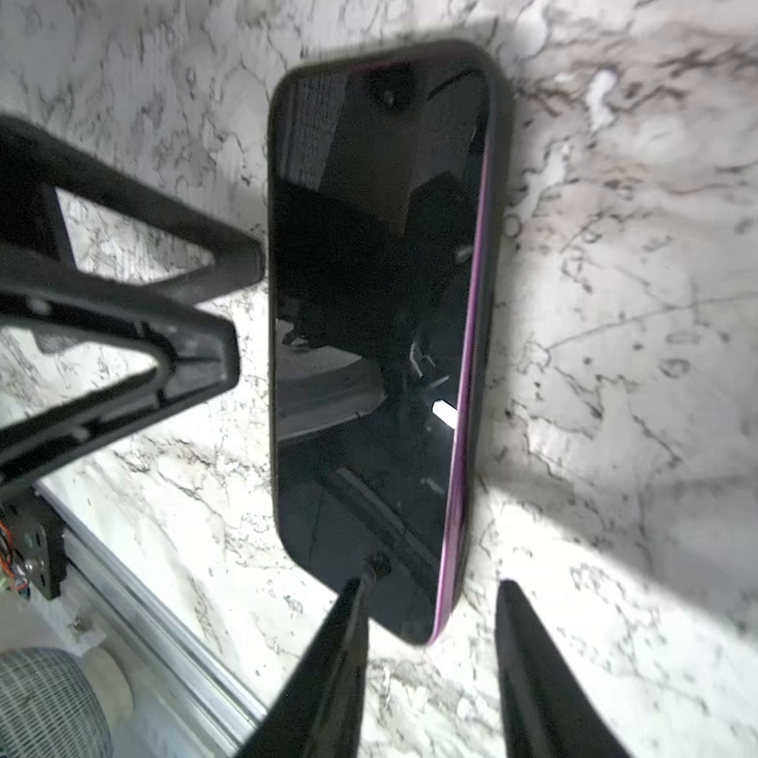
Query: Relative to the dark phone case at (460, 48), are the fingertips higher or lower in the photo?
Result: lower
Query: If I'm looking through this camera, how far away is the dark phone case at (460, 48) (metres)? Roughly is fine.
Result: roughly 0.09 m
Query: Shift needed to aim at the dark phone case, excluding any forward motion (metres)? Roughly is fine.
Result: 0.01 m right and 0.10 m up
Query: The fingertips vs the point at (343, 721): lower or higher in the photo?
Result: higher
